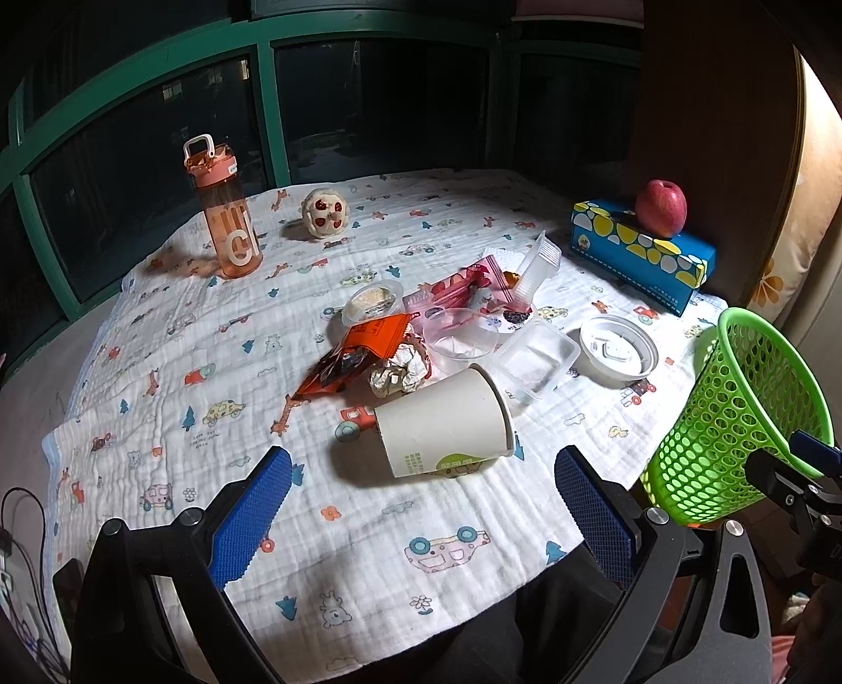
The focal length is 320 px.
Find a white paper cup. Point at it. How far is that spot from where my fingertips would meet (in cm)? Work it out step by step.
Where the fingertips would meet: at (419, 442), depth ≈ 13.1 cm
White paper cup: at (457, 421), depth ≈ 20.6 cm
Ahead = object depth − fingertip depth = 20.6 − 13.1 = 7.5 cm
Right of the fingertips ≈ 2.4 cm
Down from the fingertips ≈ 0.6 cm
Distance = √(ahead² + right² + down²) = √(7.5² + 2.4² + 0.6²) = 7.9 cm
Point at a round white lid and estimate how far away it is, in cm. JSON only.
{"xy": [615, 345], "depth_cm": 31.4}
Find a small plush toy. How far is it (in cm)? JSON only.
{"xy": [322, 210], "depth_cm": 47.5}
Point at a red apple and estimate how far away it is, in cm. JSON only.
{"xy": [659, 205], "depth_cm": 31.0}
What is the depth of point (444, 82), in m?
0.598
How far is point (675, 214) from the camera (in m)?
0.303
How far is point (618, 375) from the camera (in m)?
0.280
